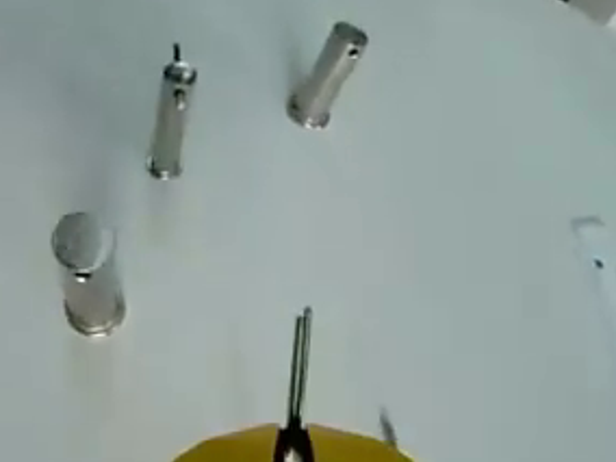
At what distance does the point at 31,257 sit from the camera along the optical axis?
6.87 inches

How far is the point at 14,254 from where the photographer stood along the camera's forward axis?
17.1 cm

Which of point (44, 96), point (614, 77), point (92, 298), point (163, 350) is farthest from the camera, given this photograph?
point (614, 77)

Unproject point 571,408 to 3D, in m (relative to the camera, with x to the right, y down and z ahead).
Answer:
(0.172, 0.113, 0.246)

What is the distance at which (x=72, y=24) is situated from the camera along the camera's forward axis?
0.243 meters

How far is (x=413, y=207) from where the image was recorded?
0.269m

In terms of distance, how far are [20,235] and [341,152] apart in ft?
0.591

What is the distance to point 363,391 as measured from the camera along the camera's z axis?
0.669 ft

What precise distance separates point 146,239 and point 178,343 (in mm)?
50

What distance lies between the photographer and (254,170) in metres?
0.239

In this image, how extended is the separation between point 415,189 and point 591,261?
17.6 cm

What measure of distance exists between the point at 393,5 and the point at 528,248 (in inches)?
9.78

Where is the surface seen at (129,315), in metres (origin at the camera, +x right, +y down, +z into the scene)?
(-0.075, 0.036, 0.181)

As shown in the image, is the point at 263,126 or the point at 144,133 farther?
the point at 263,126

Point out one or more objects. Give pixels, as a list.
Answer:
- cotter pin [298,358]

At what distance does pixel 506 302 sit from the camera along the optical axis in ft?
0.863

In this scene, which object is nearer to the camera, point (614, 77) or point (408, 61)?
point (408, 61)

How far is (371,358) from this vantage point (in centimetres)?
21.4
